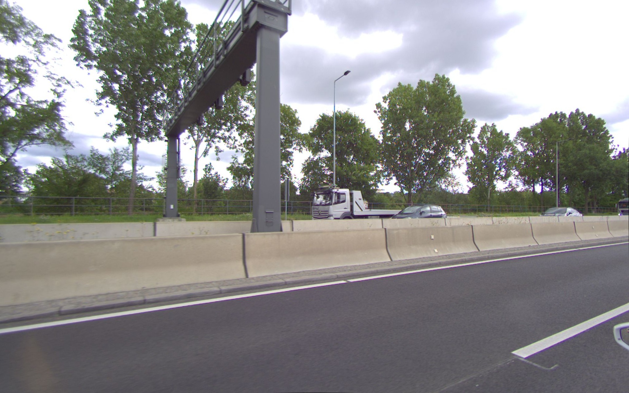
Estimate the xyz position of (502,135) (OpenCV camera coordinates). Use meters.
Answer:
(31.27, -10.27, 54.29)

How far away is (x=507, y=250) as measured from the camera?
30.7 ft

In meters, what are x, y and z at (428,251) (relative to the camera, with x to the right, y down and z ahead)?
(2.86, 1.31, 8.29)

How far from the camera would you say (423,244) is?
8379 millimetres

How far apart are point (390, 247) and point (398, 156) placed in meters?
36.8

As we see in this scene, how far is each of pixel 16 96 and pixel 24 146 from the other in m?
3.80

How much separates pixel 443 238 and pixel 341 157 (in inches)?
1076

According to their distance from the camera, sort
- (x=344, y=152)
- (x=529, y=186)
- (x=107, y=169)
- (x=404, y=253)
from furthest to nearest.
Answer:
(x=529, y=186), (x=344, y=152), (x=107, y=169), (x=404, y=253)

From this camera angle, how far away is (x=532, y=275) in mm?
6515

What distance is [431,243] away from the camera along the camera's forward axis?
28.0 feet

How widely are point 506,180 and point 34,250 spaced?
70008 mm

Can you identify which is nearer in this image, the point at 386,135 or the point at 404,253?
the point at 404,253

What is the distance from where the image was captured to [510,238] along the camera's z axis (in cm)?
1058

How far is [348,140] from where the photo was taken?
33836mm

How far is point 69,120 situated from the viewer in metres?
25.4

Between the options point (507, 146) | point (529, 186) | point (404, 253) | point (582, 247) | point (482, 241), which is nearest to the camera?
point (404, 253)

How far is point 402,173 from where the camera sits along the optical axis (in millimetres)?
43521

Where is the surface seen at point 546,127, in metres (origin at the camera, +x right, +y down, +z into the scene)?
(41.01, -12.25, 57.58)

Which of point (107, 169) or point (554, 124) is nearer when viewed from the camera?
point (107, 169)

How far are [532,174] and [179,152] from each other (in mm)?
60517

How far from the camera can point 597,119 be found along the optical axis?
5827 centimetres

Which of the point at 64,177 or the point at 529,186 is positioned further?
the point at 529,186

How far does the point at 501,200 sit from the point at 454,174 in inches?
680
